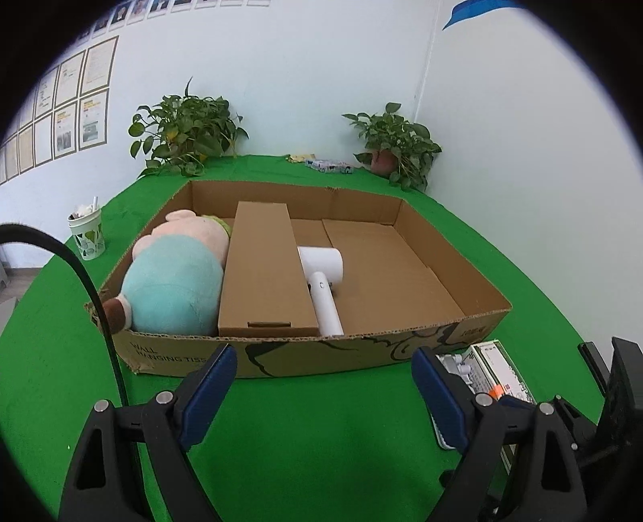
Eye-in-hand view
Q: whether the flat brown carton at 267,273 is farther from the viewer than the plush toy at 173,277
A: Yes.
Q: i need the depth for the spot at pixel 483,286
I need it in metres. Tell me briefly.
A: The estimated depth of the spot at pixel 483,286 from the camera is 0.307 m.
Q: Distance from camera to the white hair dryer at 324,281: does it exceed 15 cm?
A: Yes.
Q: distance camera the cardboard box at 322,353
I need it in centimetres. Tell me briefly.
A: The range from the camera to the cardboard box at 322,353 is 19.8 cm.
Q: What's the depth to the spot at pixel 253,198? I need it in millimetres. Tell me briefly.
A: Measured from the camera, the spot at pixel 253,198 is 443 mm away.
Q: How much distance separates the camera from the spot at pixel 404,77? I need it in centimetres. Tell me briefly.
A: The estimated depth of the spot at pixel 404,77 from the camera is 91.1 cm.
